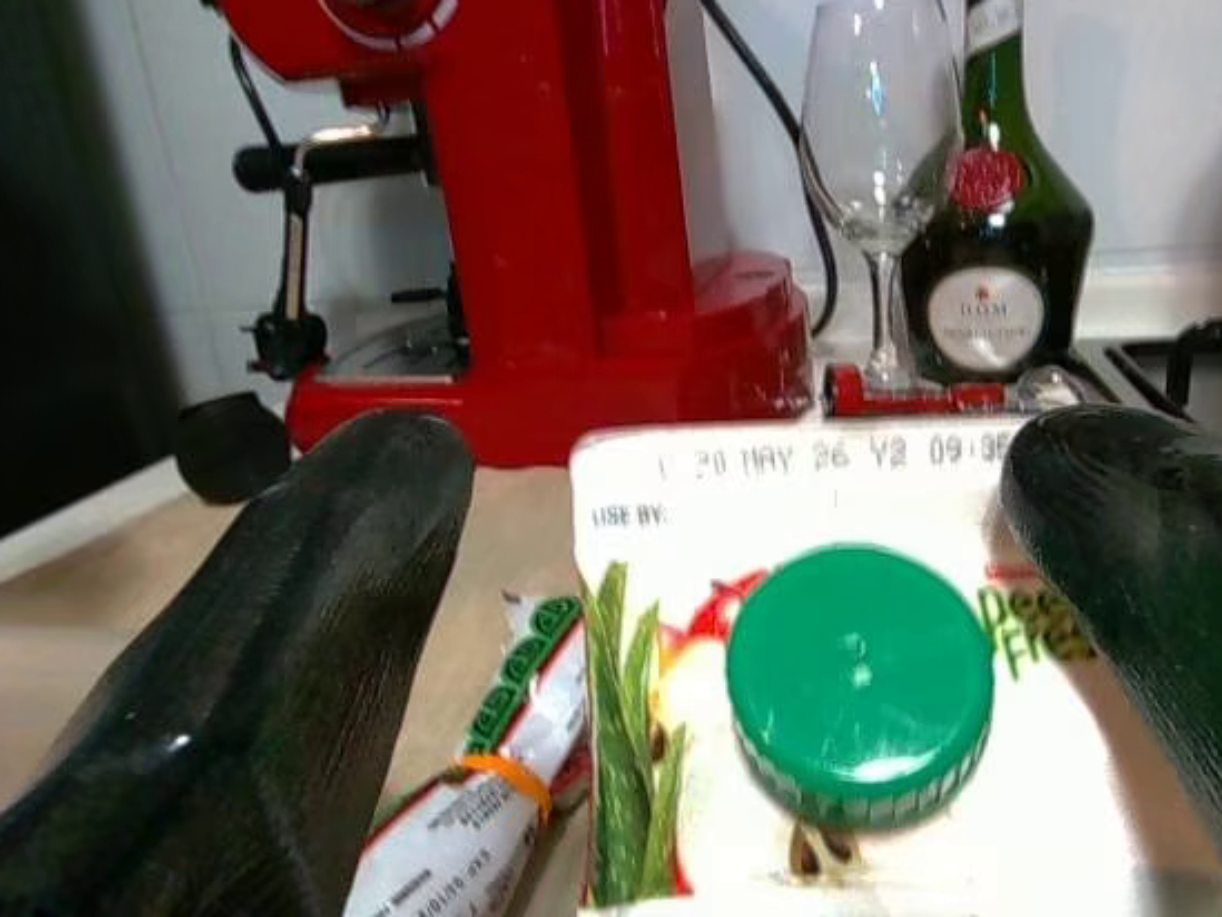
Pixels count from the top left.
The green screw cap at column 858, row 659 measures 3 centimeters across.
